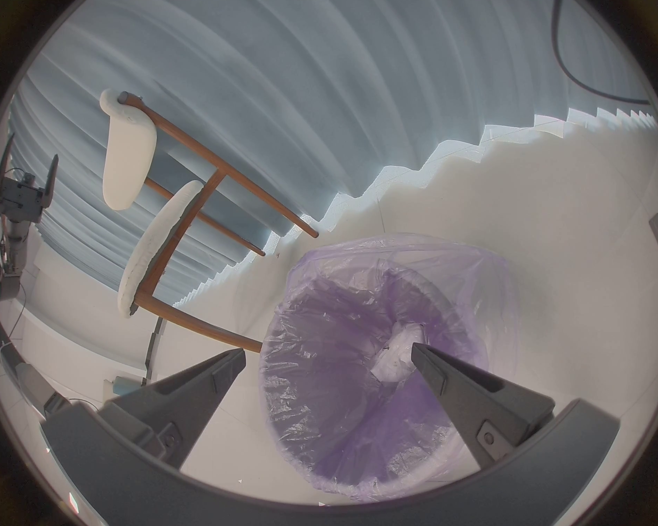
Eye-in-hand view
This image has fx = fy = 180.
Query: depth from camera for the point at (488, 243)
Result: Around 29 cm.
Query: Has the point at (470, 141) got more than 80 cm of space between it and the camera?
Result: no
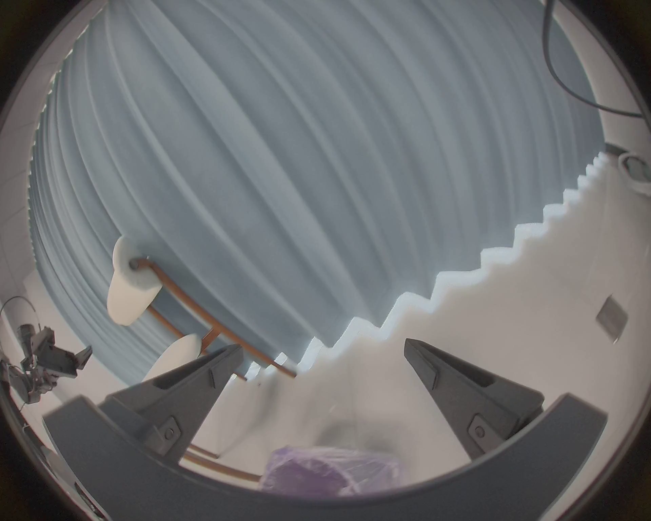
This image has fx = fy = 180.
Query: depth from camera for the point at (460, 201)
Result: Around 40 cm.
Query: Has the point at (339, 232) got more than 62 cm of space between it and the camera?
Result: no
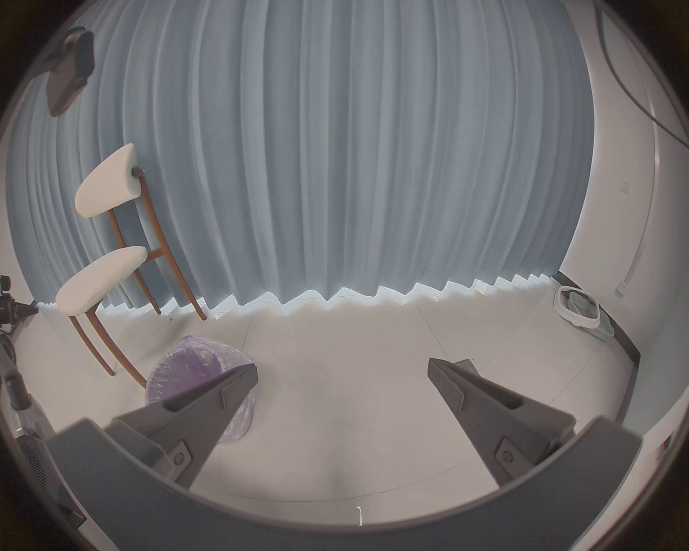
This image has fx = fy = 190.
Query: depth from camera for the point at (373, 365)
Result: Around 59 cm.
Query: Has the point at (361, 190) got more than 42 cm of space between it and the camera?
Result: yes
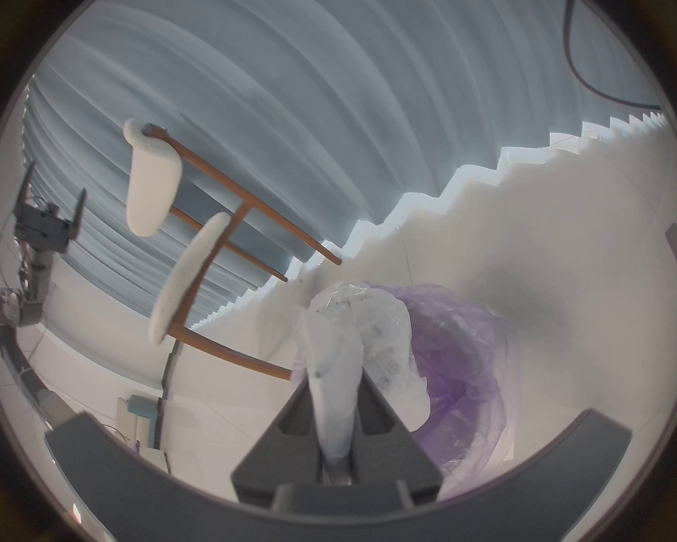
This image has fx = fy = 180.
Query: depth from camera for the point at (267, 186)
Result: Around 49 cm.
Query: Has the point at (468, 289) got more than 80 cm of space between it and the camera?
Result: no
